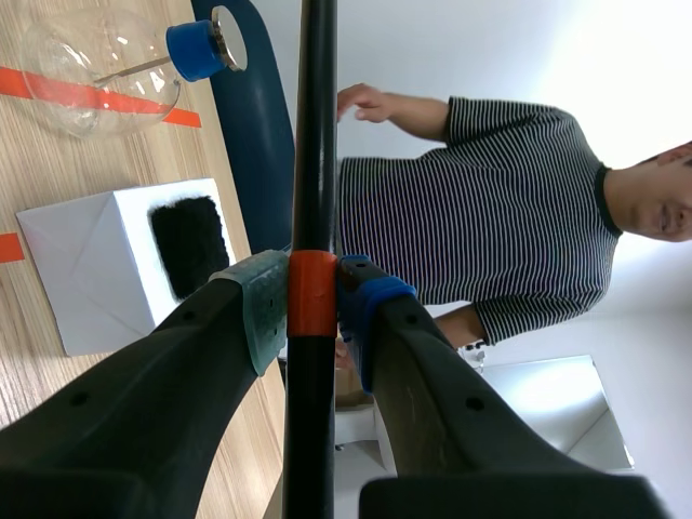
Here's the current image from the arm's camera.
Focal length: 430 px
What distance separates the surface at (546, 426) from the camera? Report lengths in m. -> roughly 2.248 metres
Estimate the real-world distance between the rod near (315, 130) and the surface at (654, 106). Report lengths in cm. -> roughly 176.4 centimetres
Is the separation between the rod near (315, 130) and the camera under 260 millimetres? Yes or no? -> yes
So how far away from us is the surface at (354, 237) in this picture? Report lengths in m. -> roughly 0.822 metres
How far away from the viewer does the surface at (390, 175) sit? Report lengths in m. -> roughly 0.823 metres
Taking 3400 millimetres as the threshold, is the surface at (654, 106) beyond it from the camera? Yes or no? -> no
